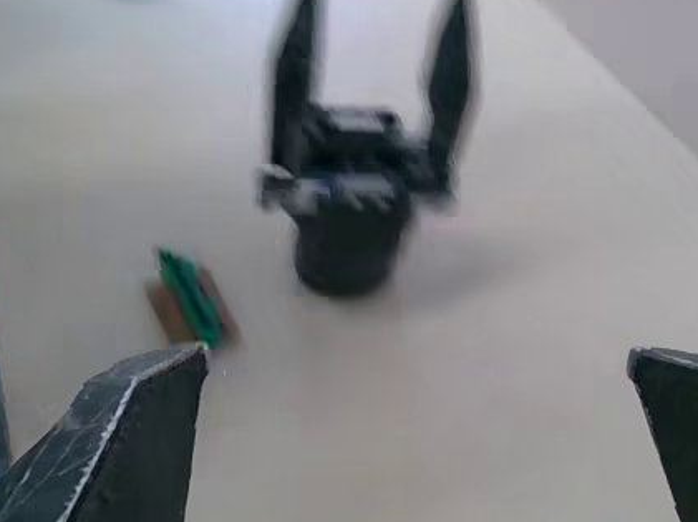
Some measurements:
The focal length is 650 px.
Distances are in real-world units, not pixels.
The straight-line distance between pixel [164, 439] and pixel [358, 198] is 16 cm.
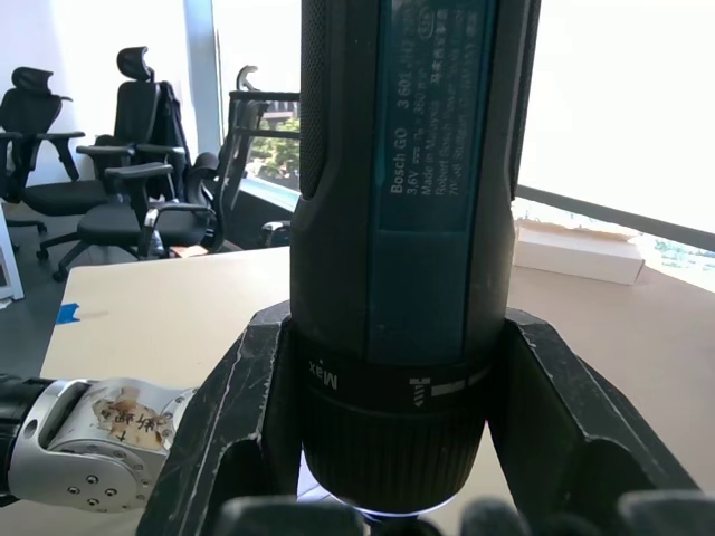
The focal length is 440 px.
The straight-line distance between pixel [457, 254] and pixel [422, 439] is 3 cm.
